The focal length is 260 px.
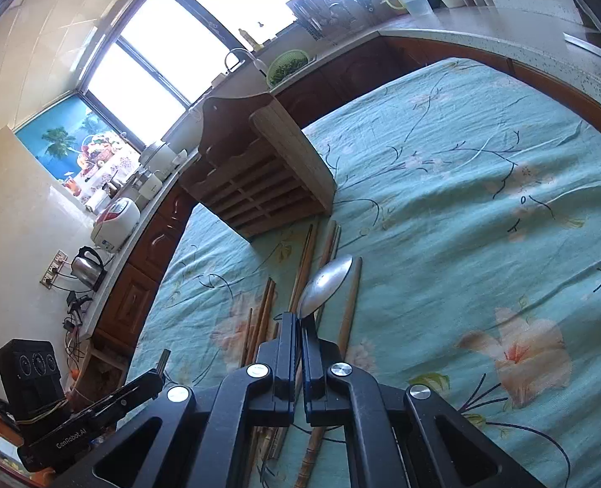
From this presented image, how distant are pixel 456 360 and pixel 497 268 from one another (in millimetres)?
64

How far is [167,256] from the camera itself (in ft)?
3.814

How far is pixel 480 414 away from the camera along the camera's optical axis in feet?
0.283

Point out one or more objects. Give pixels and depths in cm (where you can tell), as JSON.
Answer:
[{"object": "chopsticks", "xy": [304, 259], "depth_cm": 24.7}, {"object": "kettle", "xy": [88, 267], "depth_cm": 98.8}, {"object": "metal spoon", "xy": [324, 286]}]

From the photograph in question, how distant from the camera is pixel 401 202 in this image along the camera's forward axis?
213 mm

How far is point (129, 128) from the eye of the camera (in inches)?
68.95

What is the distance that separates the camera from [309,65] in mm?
970

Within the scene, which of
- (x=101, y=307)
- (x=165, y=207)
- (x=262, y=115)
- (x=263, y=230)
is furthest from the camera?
(x=165, y=207)

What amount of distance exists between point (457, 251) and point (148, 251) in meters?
1.240

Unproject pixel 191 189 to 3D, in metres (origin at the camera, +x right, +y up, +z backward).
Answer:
(-0.130, 0.066, -0.285)

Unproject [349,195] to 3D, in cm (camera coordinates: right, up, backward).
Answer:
(5.3, 5.3, -27.4)

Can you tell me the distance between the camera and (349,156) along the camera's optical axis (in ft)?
1.066

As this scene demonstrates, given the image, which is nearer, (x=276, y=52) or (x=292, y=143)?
(x=292, y=143)

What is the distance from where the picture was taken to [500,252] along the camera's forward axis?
13.2 centimetres

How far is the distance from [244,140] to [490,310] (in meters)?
0.249

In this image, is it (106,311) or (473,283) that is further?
(106,311)

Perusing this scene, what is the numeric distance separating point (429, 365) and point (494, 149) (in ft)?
0.648

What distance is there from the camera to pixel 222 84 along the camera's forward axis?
4.677ft
